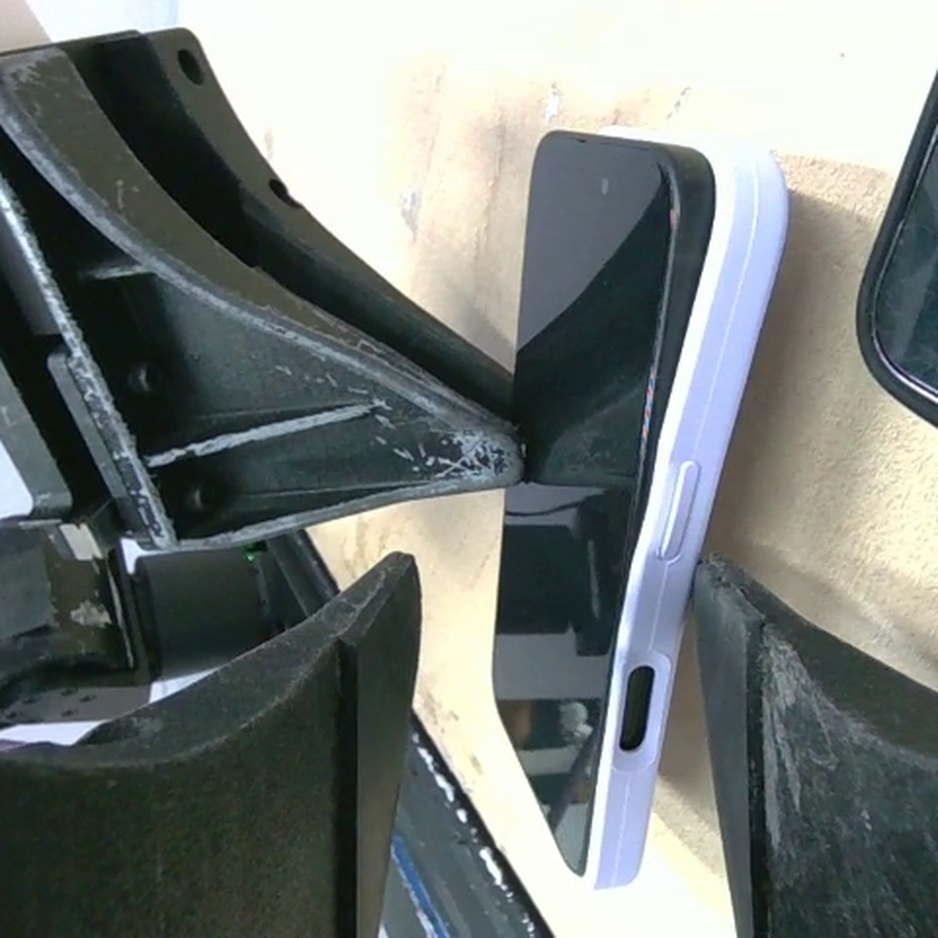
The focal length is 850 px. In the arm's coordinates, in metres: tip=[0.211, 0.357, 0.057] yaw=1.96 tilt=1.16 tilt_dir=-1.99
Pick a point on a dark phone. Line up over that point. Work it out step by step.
Dark phone: at (620, 206)
Spot straight below the gripper: (602, 561)
Error right in the picture ≈ 0.004 m
Error up in the picture ≈ 0.062 m
Picture right, in the arm's axes = (cos(yaw), sin(yaw)) = (cos(1.96), sin(1.96)) = (-0.379, 0.925)
Picture up, in the arm's axes = (-sin(yaw), cos(yaw)) = (-0.925, -0.379)
Move = error right × picture right + error up × picture up = 0.004 × (-0.379, 0.925) + 0.062 × (-0.925, -0.379) = (-0.059, -0.020) m
New position = tip + move = (0.211, 0.357) + (-0.059, -0.020) = (0.152, 0.337) m
Distance to move = √((-0.059)² + (-0.020)²) = 0.062 m
Already lined up (within 0.02 m)? 0.062 ≥ 0.02, so no
